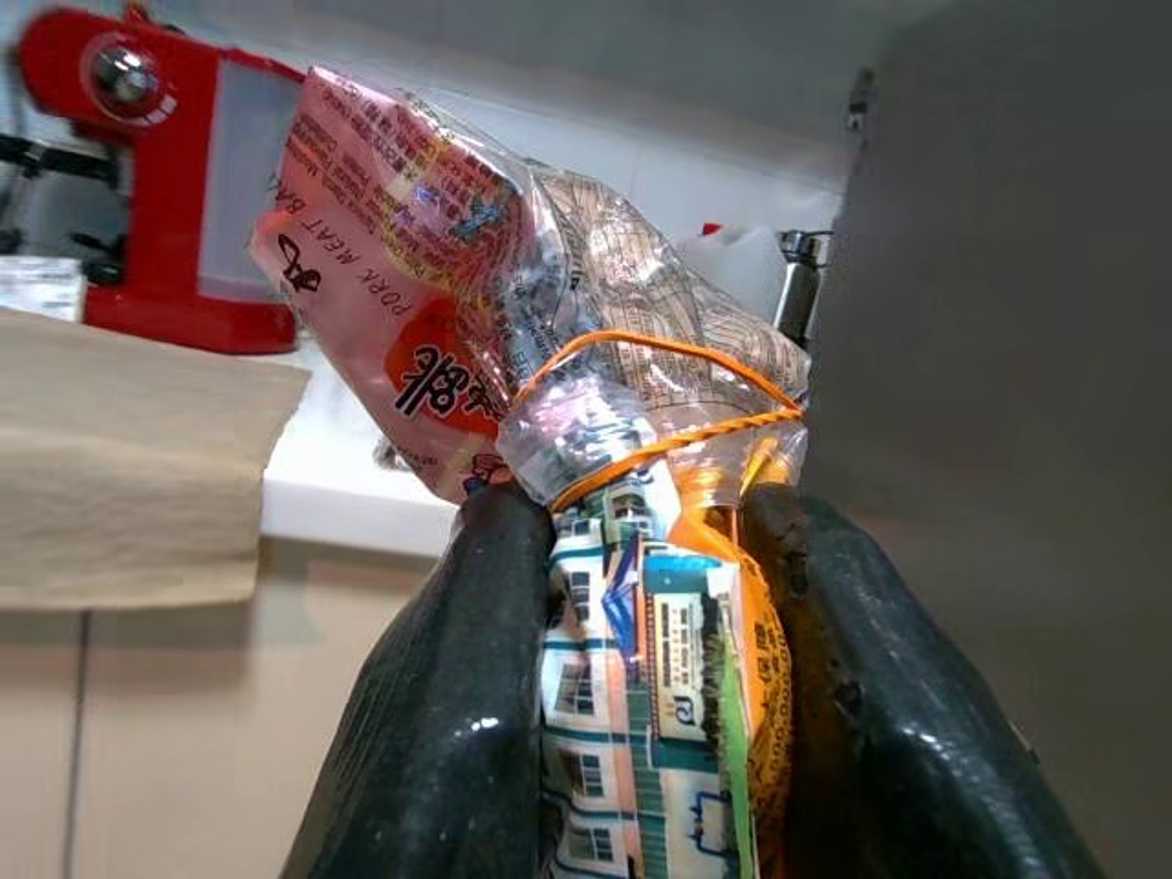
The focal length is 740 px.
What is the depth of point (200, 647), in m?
0.43
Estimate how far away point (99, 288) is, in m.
0.68
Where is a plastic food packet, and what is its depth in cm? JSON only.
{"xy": [499, 306], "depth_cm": 9.8}
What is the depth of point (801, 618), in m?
0.07
